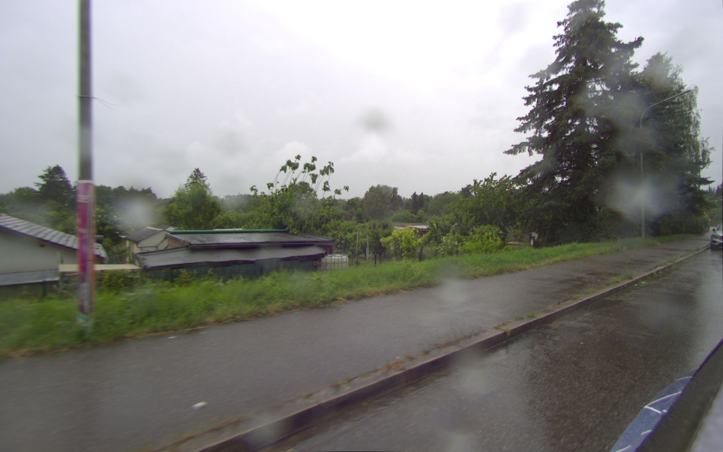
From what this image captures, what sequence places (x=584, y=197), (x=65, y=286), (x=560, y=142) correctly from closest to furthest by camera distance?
(x=65, y=286)
(x=560, y=142)
(x=584, y=197)

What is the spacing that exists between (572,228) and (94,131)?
2476 centimetres

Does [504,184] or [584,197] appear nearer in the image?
[584,197]

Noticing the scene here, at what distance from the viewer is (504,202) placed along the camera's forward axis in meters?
31.9

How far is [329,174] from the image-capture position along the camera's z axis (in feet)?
62.8

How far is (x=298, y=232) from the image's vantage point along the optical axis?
51.6 feet

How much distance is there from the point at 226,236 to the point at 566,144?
17.5m

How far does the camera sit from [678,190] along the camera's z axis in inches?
1057

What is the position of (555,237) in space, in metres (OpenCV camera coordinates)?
(12.10, 0.95, 22.79)

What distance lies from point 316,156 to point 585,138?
1340cm

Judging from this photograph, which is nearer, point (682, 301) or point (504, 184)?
point (682, 301)

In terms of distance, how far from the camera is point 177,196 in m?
17.6

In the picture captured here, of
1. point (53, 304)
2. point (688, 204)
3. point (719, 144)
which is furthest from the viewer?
point (719, 144)

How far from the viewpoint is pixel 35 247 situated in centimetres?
974

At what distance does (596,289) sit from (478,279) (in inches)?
90.4

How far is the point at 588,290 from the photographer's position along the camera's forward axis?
7.56 meters

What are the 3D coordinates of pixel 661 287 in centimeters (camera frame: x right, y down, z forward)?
(717, 149, 880)

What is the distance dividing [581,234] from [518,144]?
6267 mm

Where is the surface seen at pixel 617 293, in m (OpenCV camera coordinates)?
(5.64, 1.50, 8.08)

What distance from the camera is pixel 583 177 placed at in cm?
2018

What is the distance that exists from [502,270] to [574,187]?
13625mm

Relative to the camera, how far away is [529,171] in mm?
21039
